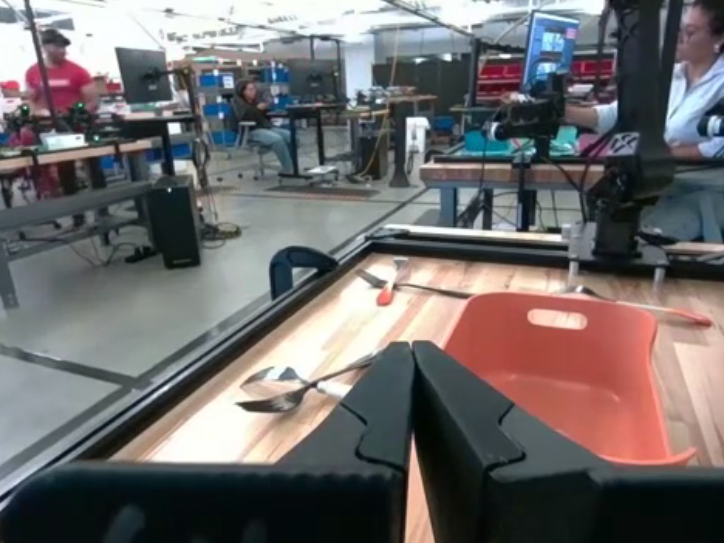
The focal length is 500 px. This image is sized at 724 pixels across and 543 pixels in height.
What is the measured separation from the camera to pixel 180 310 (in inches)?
113.37

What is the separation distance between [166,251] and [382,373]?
3734 mm

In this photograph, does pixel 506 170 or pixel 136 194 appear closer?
pixel 506 170

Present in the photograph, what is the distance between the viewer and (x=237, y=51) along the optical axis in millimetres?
5289

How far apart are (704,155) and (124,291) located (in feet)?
10.15

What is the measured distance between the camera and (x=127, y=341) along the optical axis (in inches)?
99.34

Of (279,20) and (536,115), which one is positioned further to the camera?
(279,20)

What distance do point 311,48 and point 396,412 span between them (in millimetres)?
5718

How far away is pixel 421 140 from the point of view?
5287 millimetres

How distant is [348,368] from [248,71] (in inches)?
218.56

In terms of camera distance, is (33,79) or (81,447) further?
(33,79)

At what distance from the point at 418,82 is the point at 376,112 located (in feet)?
1.73

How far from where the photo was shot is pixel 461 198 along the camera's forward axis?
96.78 inches

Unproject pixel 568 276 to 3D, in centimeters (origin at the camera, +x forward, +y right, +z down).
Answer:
(68.5, 28.5, 0.6)

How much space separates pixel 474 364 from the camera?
431 mm

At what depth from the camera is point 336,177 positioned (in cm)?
579.3

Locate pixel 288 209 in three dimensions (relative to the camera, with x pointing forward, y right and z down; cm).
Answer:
(503.4, -73.4, -61.7)

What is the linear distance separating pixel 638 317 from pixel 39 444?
80.35 inches

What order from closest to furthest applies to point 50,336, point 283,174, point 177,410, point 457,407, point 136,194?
1. point 457,407
2. point 177,410
3. point 50,336
4. point 136,194
5. point 283,174

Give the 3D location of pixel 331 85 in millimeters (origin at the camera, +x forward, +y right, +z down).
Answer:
(5460, -327, -2013)

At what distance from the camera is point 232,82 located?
547.9 cm

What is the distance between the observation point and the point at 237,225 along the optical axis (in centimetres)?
451.5

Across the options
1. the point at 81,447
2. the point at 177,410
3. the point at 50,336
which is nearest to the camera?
the point at 81,447
